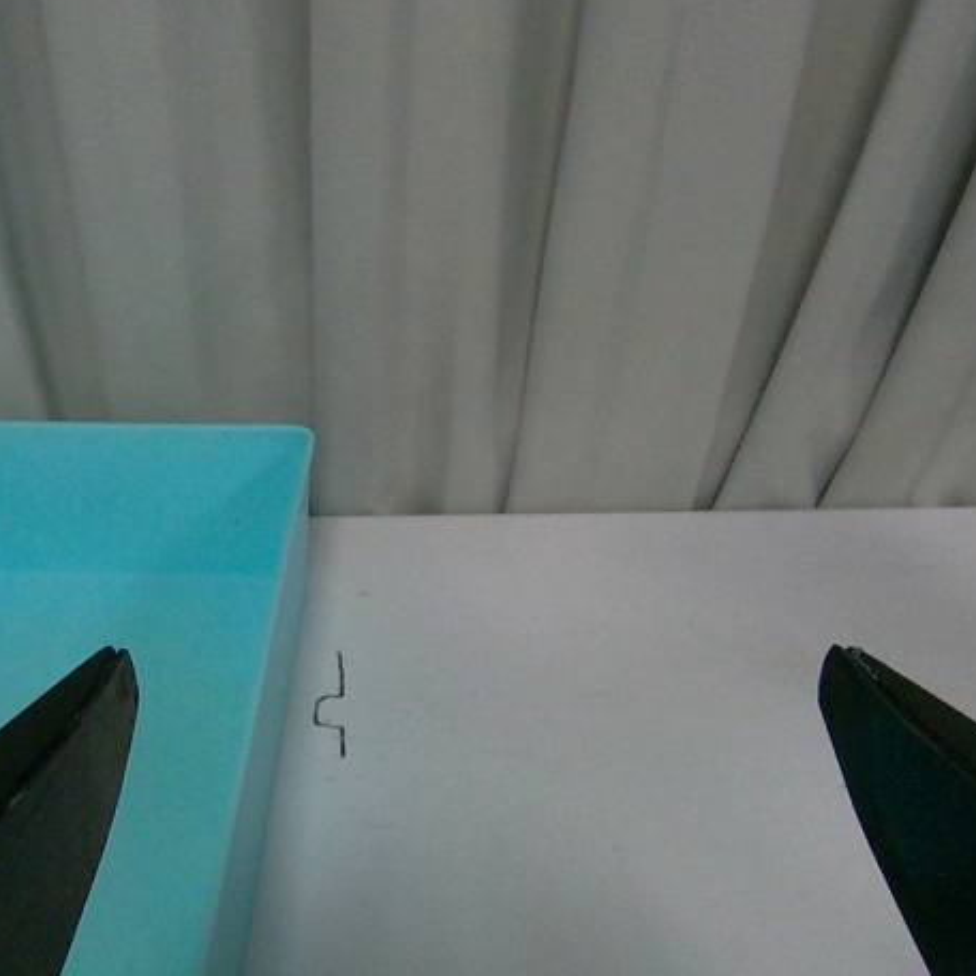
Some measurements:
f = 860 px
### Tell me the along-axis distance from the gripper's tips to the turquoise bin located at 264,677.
~16.1cm

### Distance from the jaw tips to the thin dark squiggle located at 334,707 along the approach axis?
~23.6cm

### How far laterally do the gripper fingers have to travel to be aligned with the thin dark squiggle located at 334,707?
Left 3.6cm

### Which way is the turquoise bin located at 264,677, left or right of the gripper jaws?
Left

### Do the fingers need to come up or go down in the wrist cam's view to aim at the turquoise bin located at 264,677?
Down

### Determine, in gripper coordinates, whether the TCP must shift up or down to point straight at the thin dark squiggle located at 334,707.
Down

